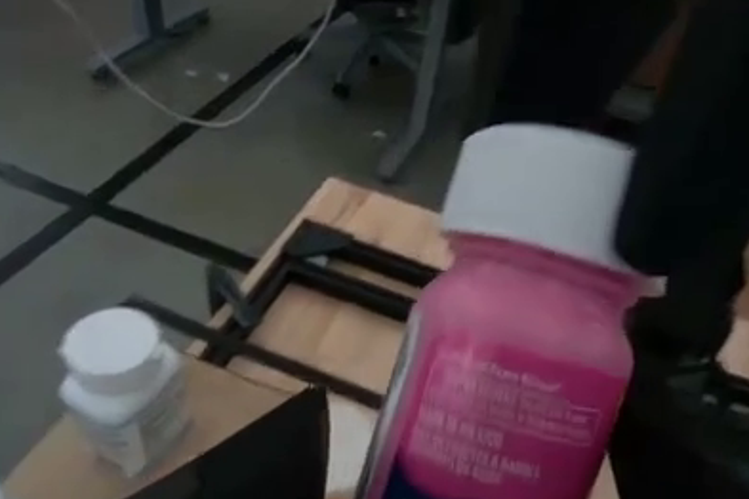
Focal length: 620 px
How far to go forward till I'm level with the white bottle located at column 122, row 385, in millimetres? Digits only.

146

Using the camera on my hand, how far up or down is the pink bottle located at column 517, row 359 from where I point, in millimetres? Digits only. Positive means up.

19

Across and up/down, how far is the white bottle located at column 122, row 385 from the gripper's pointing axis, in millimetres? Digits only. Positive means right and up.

-141, -65

